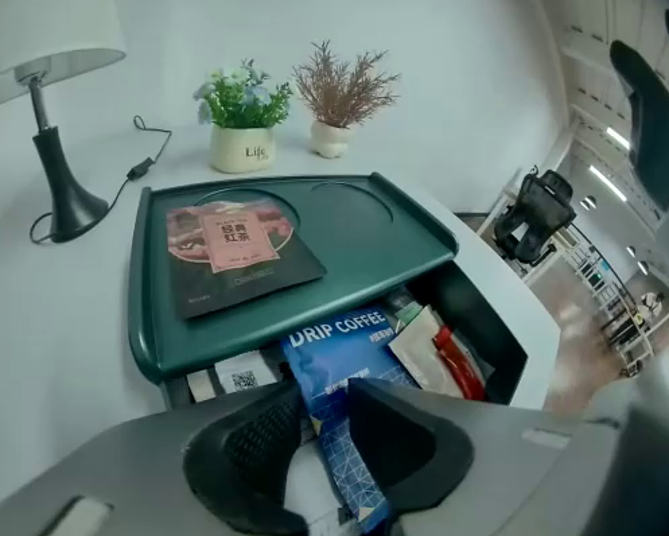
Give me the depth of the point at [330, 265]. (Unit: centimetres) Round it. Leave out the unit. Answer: 12
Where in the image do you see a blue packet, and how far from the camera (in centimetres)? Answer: [347, 357], 12 cm
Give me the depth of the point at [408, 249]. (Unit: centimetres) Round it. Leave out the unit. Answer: 16
